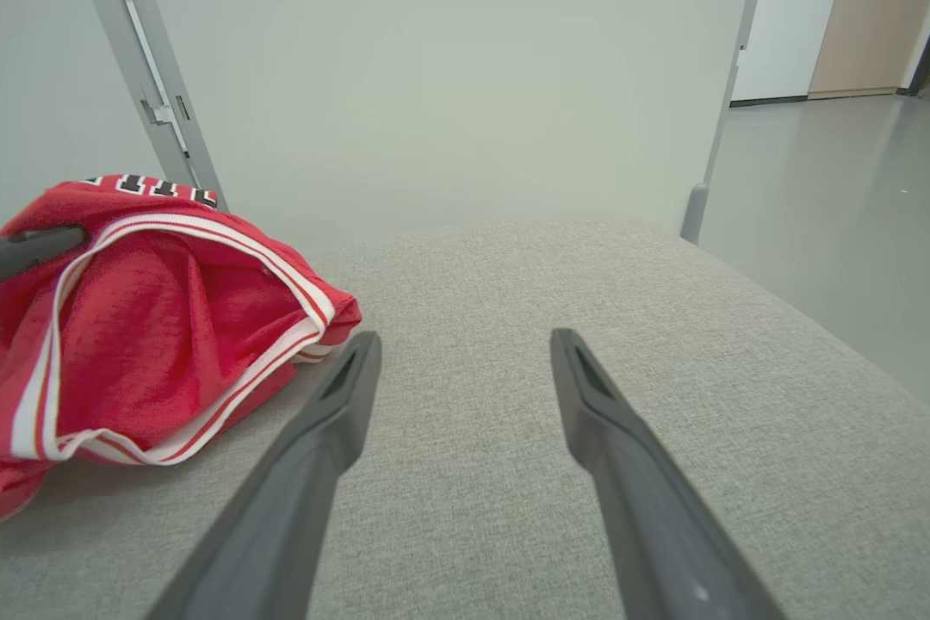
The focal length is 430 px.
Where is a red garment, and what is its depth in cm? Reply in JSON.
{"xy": [195, 304], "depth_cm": 21.1}
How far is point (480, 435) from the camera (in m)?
0.229
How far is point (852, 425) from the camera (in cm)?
22.2
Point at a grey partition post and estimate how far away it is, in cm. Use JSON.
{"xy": [149, 63], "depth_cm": 60.0}
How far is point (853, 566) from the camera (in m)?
0.165
